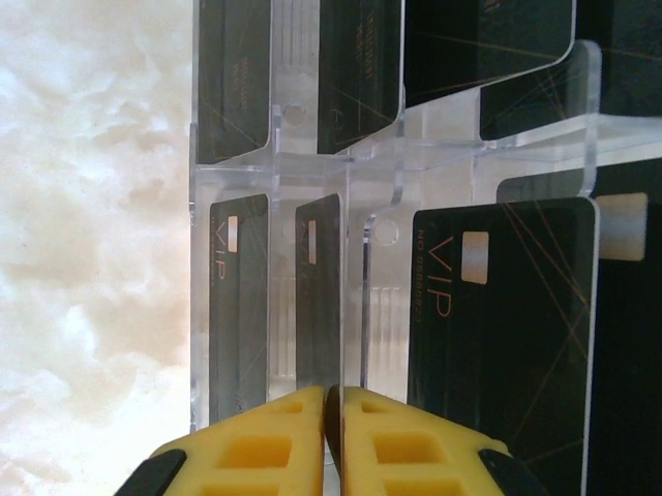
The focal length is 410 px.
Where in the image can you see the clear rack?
(284, 165)

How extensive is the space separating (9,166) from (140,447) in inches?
4.37

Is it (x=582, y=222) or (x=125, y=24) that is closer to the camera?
(x=582, y=222)

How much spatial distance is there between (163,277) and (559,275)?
12.8cm

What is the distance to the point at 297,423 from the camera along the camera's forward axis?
2.88 inches

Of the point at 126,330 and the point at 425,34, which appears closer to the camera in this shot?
the point at 425,34

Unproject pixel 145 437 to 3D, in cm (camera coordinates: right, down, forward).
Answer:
(-6.9, 6.9, 15.0)

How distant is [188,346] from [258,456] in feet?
0.289

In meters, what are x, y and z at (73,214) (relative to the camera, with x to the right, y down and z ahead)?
(-0.092, -0.014, 0.144)

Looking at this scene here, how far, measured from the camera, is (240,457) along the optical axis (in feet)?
0.235

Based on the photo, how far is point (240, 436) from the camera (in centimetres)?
7.0

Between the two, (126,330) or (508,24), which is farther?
(126,330)

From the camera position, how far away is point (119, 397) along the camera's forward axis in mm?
149

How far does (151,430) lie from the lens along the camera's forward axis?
0.494 feet

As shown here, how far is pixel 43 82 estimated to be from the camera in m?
0.140

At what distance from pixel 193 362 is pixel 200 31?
0.120 meters

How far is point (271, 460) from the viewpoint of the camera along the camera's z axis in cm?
7.3

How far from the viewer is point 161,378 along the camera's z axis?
15.0 centimetres
